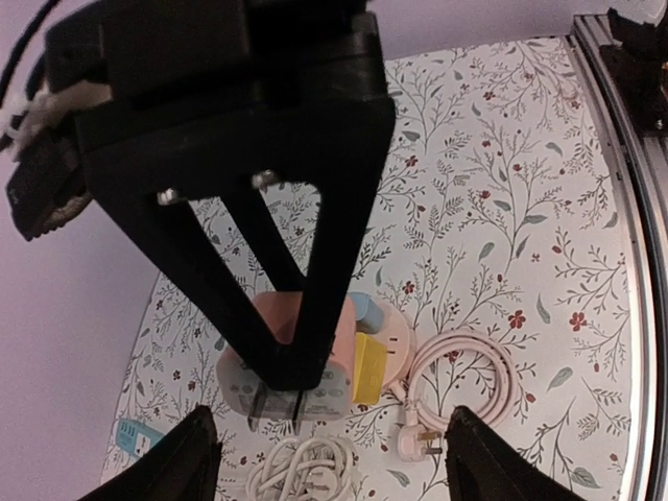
the teal power strip located at (x=136, y=436) observed depth: 41.5 centimeters
point (x=399, y=246)–point (x=514, y=55) distance: 38.5 centimeters
sensor-to-point (x=329, y=455) distance: 32.8 centimeters
